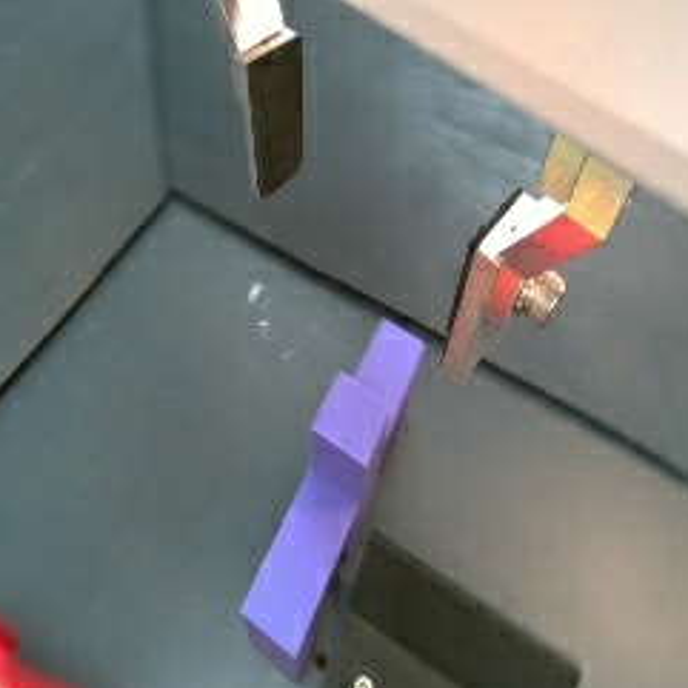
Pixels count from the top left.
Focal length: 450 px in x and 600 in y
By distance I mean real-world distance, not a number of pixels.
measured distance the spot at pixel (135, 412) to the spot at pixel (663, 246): 38.0 centimeters.
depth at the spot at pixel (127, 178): 39.5 centimeters.
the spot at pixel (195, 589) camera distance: 27.1 centimeters.
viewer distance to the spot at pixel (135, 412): 32.3 centimeters.
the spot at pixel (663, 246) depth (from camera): 30.6 centimeters.
